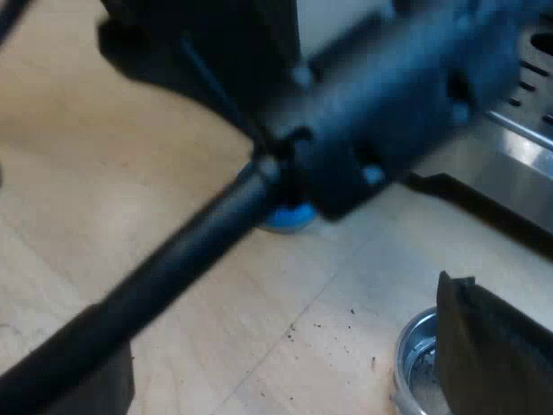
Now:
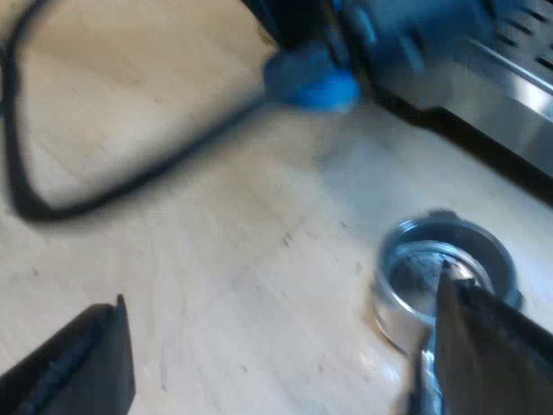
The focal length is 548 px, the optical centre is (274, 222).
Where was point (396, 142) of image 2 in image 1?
[402, 212]
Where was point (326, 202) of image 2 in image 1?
[332, 285]
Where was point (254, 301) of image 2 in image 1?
[259, 410]
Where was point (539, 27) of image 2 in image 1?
[542, 82]
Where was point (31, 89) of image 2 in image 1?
[13, 182]
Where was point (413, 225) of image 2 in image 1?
[429, 317]
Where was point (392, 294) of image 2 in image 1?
[413, 405]
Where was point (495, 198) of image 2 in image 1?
[515, 268]
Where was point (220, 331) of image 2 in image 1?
out of view
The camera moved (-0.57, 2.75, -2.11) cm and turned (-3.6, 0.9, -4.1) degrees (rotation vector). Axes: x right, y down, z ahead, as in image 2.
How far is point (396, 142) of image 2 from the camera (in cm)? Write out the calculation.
In image 1: (402, 212)
Lens distortion: small
Corrected for the turn = (402, 212) rotated by (3.6, -0.9, 4.1) degrees = (395, 186)
Disparity in y = 186 - 142 = 44 px
Pixels from centre = 186 - 222 = -36 px
Depth = (focal length * move down - pixels from centre * move ahead) / disparity = (548 * 2.75 - (-36) * (-2.11)) / 44 = (1507 - 75.96) / 44 = 1431.04 / 44 = 32.5 cm
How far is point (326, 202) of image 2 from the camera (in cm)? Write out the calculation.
In image 1: (332, 285)
Lens distortion: small
Corrected for the turn = (332, 285) rotated by (3.6, -0.9, 4.1) degrees = (320, 254)
Disparity in y = 254 - 202 = 52 px
Pixels from centre = 254 - 222 = 32 px
Depth = (focal length * move down - pixels from centre * move ahead) / disparity = (548 * 2.75 - 32 * (-2.11)) / 52 = (1507 - (-67.52)) / 52 = 1574.52 / 52 = 30.3 cm
